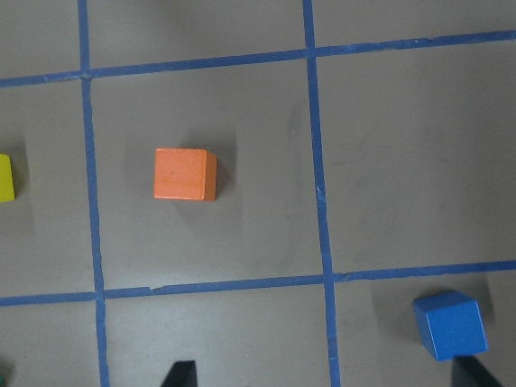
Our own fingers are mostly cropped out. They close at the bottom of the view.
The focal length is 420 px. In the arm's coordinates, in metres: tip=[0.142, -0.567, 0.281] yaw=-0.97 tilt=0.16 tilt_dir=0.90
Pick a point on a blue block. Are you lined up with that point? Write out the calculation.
Blue block: at (449, 322)
Going straight down, the gripper lands at: (316, 287)
Gap right in the picture ≈ 0.122 m
Gap up in the picture ≈ -0.029 m
Picture right, in the arm's axes = (cos(yaw), sin(yaw)) = (cos(-0.97), sin(-0.97)) = (0.565, -0.825)
Picture up, in the arm's axes = (-sin(yaw), cos(yaw)) = (0.825, 0.565)
Move = gap right * picture right + gap up * picture up = 0.122 * (0.565, -0.825) + (-0.029) * (0.825, 0.565) = (0.045, -0.117) m
Target = tip + move = (0.142, -0.567) + (0.045, -0.117) = (0.187, -0.684) m
Distance to move = sqrt(0.045^2 + (-0.117)^2) = 0.125 m
Lined up (within 0.02 m)? 0.125 >= 0.02, so no
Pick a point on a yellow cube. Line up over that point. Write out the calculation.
Yellow cube: at (6, 185)
Going straight down, the gripper lands at: (316, 287)
Gap right in the picture ≈ -0.324 m
Gap up in the picture ≈ 0.113 m
Picture right, in the arm's axes = (cos(yaw), sin(yaw)) = (cos(-0.97), sin(-0.97)) = (0.565, -0.825)
Picture up, in the arm's axes = (-sin(yaw), cos(yaw)) = (0.825, 0.565)
Move = gap right * picture right + gap up * picture up = -0.324 * (0.565, -0.825) + 0.113 * (0.825, 0.565) = (-0.090, 0.331) m
Target = tip + move = (0.142, -0.567) + (-0.090, 0.331) = (0.052, -0.236) m
Distance to move = sqrt((-0.090)^2 + 0.331^2) = 0.343 m
Lined up to begin with (within 0.02 m)? 0.343 >= 0.02, so no
